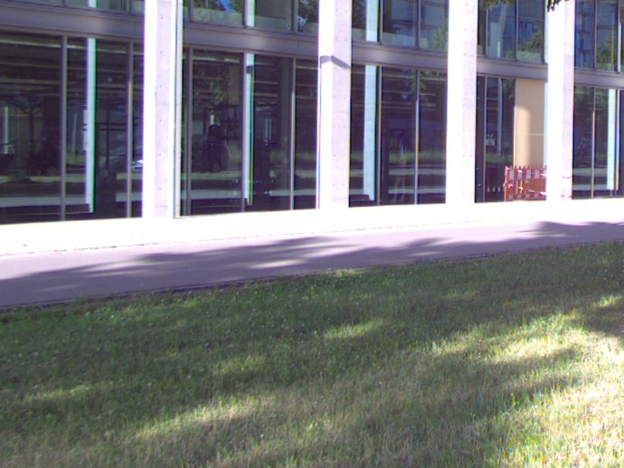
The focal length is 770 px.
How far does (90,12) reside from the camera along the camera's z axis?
50.3 feet

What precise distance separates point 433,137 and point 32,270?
12.9 m

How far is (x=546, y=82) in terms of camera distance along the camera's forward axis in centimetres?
2242

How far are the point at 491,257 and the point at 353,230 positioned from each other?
299cm

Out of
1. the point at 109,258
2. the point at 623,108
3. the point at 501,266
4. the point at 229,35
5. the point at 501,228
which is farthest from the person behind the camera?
the point at 623,108

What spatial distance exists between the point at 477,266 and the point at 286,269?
2.41m

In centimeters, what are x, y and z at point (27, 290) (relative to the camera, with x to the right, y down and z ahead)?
(-273, 50, 820)

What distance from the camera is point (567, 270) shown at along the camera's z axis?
8.80 m

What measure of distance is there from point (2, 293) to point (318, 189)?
927cm

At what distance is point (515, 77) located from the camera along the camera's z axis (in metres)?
21.6

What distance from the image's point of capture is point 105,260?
9.96 m

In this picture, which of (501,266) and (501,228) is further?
(501,228)

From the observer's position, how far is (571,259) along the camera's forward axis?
31.9 ft

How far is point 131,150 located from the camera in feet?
53.4

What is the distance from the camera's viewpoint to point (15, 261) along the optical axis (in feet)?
32.6

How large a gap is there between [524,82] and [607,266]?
1394 centimetres

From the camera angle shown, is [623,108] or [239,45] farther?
[623,108]

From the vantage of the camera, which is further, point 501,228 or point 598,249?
point 501,228

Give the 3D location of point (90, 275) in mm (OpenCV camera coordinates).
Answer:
(-2354, 404, 8992)

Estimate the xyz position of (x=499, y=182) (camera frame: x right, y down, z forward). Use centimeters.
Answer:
(557, -143, 2230)

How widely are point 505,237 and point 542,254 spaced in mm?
1462

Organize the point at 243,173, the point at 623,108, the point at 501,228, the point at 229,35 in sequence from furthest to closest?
the point at 623,108
the point at 243,173
the point at 229,35
the point at 501,228

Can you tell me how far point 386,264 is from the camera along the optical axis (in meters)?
9.87
